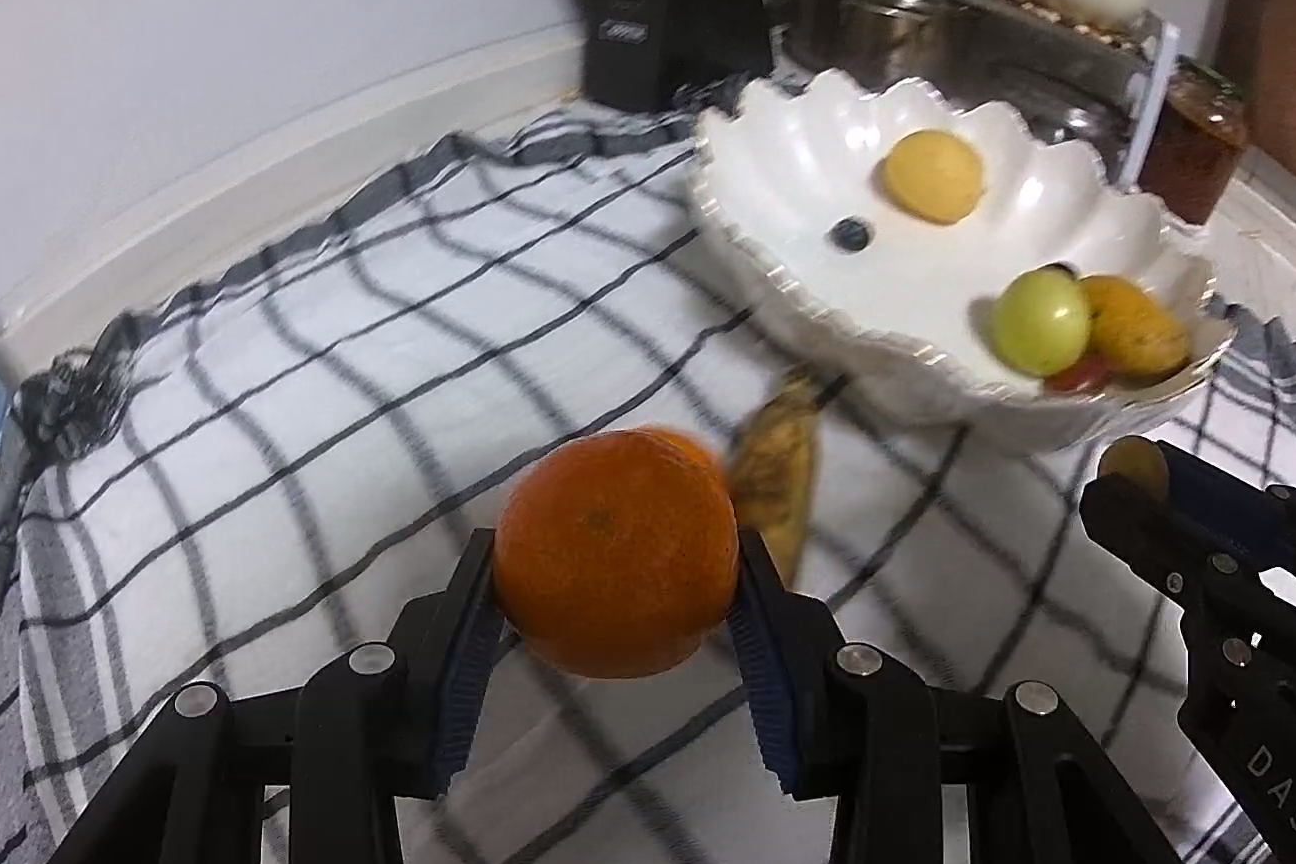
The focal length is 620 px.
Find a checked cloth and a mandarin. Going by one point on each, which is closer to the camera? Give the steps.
Checked cloth: pixel (301, 368), depth ~ 27.3 cm
Mandarin: pixel (617, 552), depth ~ 9.4 cm
Comparison: 9.4 < 27.3
Closer: mandarin
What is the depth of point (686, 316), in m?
0.286
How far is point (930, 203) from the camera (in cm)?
31.0
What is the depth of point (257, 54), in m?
0.313
